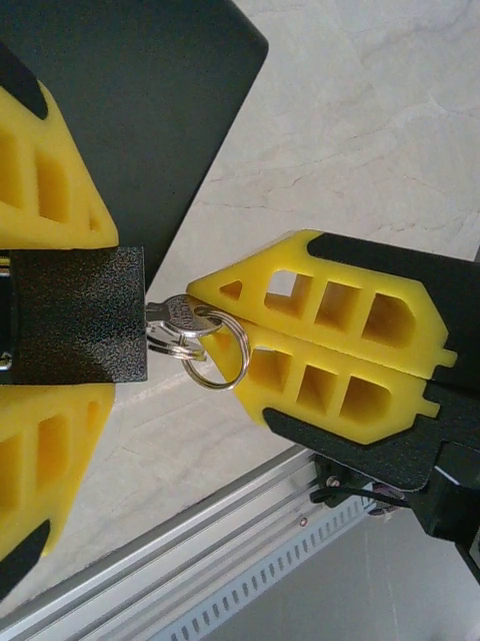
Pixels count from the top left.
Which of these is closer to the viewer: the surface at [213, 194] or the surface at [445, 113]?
surface at [213, 194]
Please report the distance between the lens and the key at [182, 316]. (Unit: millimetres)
101
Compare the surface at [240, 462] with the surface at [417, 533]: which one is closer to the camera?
surface at [240, 462]
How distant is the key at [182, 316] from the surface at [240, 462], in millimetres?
295
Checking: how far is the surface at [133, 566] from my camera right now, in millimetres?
324
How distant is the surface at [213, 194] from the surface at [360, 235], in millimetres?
163
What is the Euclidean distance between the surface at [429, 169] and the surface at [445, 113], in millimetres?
62
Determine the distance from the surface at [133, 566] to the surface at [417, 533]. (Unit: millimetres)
388
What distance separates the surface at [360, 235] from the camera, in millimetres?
388
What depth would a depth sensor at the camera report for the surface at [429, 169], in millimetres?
422
